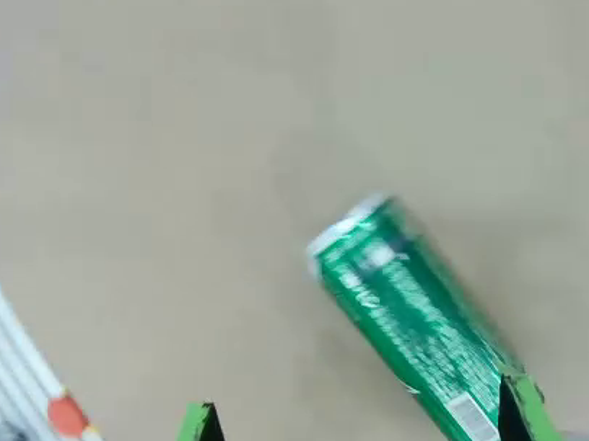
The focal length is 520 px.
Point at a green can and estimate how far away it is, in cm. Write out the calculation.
Position in the image: (374, 260)
Edges: (397, 377), (481, 313)
Span in pixels = sqrt((481 - 397)**2 + (377 - 313)**2) = 106 px
Actual span ~ 4.8 cm
Depth = focal length * actual span / span in pixels = 520 * 4.8 / 106 = 23.5 cm
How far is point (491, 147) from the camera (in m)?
0.259
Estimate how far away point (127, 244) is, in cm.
28.6
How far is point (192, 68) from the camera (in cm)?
26.9
